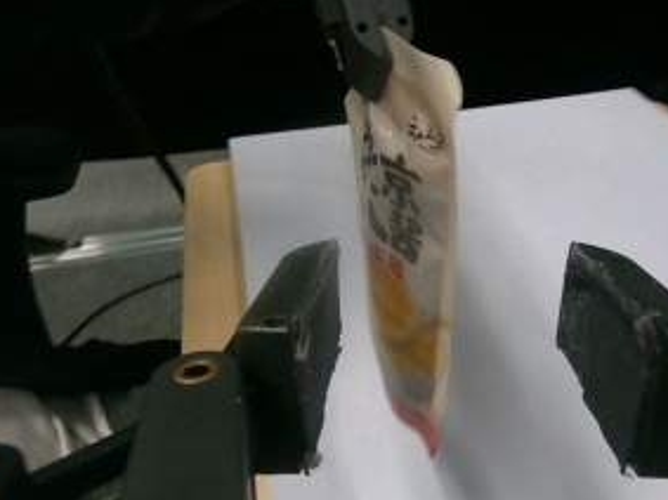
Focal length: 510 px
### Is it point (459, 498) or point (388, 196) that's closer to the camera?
point (388, 196)

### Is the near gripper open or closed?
The near gripper is open, with a wide gap between its jaws.

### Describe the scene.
A cream packet with dark printed characters and a yellow and red design hangs from a dark gripping tool at the top of the view. Below it is a white sheet on a light wooden surface, with a grey floor visible to the left. The dark jaws of the camera's own gripper are in the foreground on either side of the packet.

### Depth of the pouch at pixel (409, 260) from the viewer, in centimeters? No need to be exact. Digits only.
16

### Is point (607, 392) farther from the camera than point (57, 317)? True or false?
false

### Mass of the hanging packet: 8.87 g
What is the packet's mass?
The packet's mass is 8.87 g.

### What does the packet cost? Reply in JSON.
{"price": null, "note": "The price can't be told from the photo."}

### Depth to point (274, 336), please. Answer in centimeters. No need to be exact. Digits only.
7

